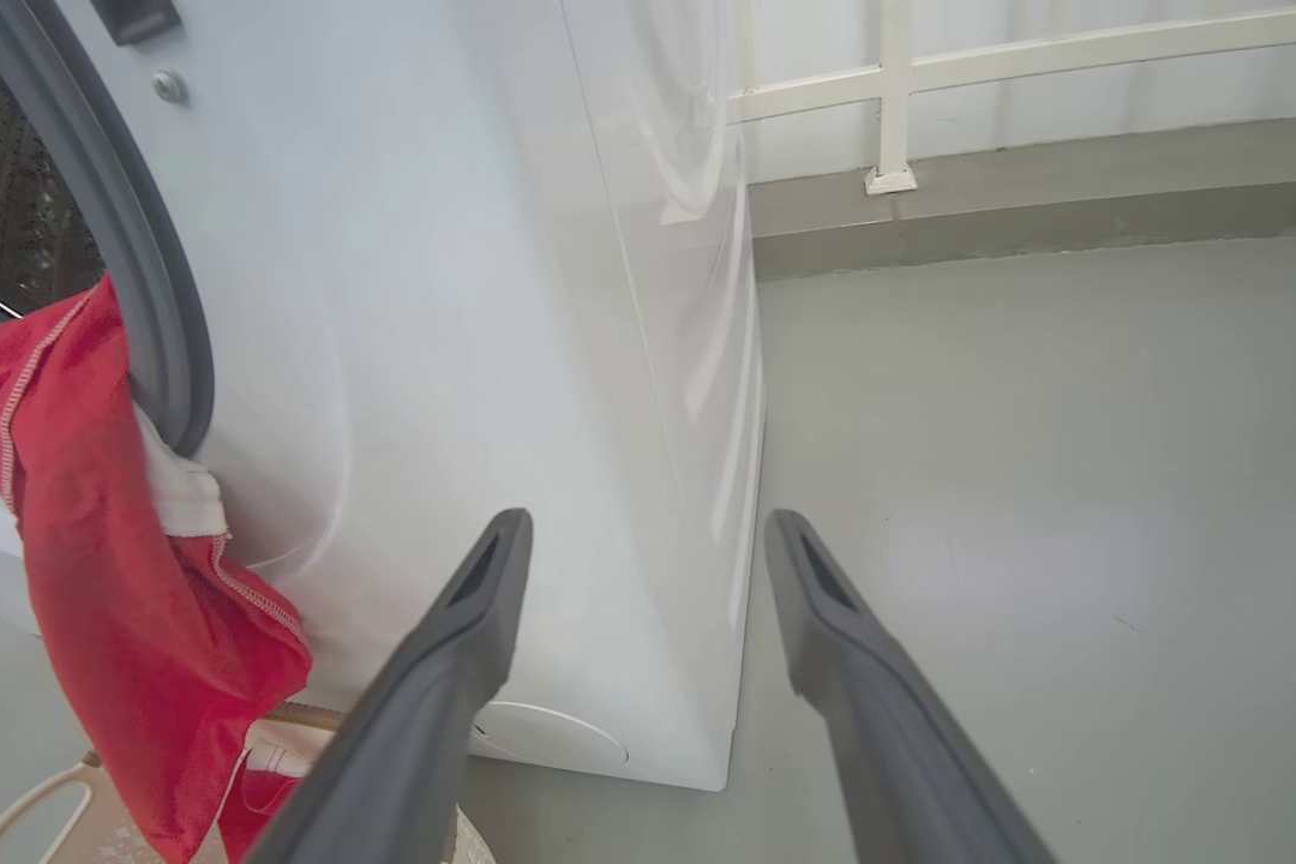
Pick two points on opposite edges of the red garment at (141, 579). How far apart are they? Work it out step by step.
Actual span ≈ 24.8 cm
Edges: (3, 324), (238, 759)
Span in pixels = √((238 − 3)² + (759 − 324)²) = 494 px
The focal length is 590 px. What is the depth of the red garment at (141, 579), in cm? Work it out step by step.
Distance from the camera = focal length × actual span / span in pixels = 590 × 24.8 / 494 = 29.6 cm
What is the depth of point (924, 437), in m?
0.63
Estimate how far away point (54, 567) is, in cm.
24.4
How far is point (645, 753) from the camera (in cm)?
36.1
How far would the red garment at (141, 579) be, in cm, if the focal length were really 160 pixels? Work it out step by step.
Distance from the camera = focal length × actual span / span in pixels = 160 × 24.8 / 494 = 8.0 cm
